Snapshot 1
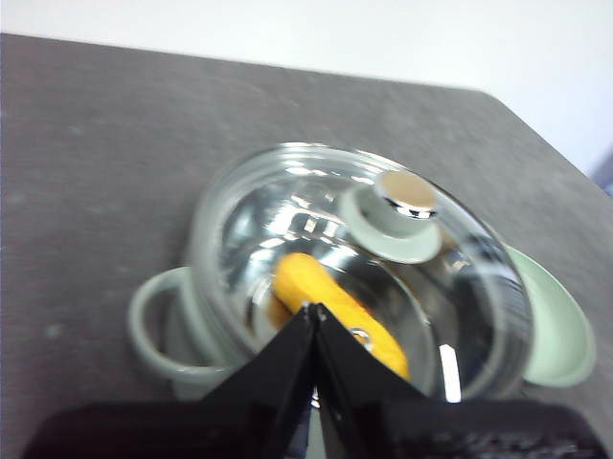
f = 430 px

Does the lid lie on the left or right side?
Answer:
right
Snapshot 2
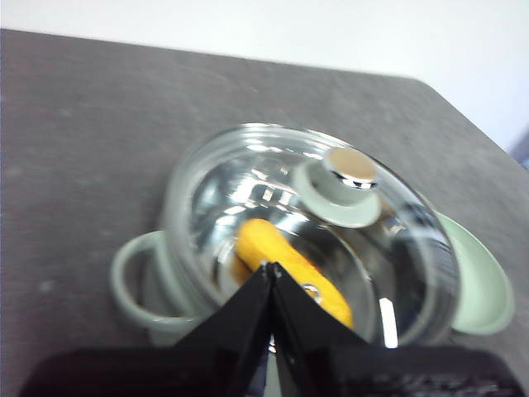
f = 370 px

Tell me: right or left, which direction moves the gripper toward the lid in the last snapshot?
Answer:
right
